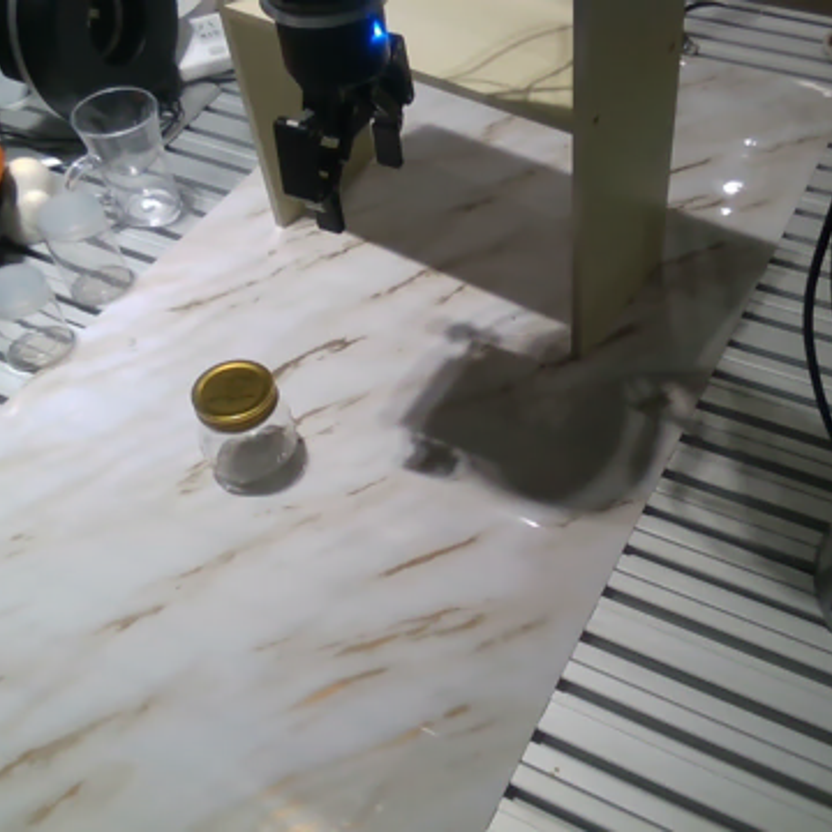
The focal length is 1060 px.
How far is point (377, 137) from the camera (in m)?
0.851
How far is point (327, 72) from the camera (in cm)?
72.1
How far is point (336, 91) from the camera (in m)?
0.744
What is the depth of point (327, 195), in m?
0.782
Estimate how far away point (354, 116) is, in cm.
76.0
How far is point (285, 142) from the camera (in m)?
0.736
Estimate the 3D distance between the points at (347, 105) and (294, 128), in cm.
5.1
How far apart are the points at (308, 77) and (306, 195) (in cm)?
8.1
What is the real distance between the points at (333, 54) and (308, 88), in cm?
3.6
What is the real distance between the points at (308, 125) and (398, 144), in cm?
13.3
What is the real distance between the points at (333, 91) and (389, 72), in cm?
9.2
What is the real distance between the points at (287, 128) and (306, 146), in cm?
1.8
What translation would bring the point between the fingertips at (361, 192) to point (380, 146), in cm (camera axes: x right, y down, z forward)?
1.3, -4.0, 1.5
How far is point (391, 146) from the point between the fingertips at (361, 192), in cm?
4.6
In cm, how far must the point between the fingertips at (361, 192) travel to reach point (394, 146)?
4.7
